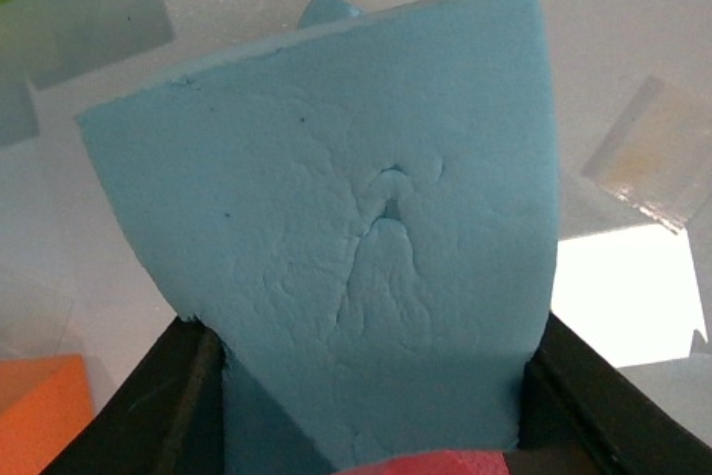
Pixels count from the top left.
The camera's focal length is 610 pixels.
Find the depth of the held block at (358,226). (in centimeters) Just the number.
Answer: 8.1
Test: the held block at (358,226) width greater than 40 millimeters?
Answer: Yep.
